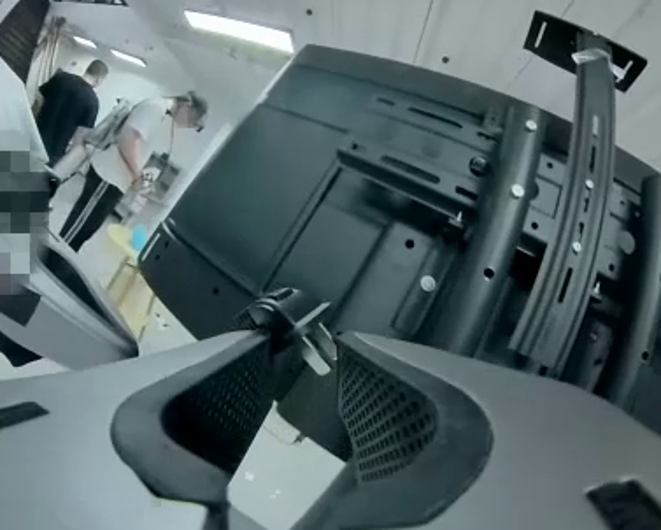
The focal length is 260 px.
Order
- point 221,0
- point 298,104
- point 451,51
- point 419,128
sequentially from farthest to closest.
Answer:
point 221,0, point 451,51, point 298,104, point 419,128

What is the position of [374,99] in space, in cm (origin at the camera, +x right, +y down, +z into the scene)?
(7.1, -24.7, 35.4)

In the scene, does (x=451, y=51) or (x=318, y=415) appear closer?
(x=318, y=415)

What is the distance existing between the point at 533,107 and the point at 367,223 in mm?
280

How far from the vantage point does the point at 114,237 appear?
1.25 meters

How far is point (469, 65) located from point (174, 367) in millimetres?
2278

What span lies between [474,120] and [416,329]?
0.38 meters

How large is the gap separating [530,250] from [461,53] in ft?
6.38

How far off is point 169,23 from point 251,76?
1.55 meters

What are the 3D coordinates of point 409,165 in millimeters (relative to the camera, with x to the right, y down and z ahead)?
(104, -125, 326)

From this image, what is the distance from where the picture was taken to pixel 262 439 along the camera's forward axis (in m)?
1.70

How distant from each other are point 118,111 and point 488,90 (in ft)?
6.40

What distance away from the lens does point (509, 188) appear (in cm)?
24.9

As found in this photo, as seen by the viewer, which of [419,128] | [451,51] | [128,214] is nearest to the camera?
[419,128]

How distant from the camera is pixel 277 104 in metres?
0.50

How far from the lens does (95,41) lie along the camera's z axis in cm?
382.7

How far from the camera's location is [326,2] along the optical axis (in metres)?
1.45

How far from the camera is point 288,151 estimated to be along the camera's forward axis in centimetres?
46.9

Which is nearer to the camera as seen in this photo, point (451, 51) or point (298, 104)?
point (298, 104)

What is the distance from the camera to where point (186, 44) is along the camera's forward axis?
256.6cm

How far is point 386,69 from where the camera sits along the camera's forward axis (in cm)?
48.3

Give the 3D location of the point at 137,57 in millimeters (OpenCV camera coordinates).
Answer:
(-4076, -4166, 3714)

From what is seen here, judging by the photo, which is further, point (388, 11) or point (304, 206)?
point (388, 11)
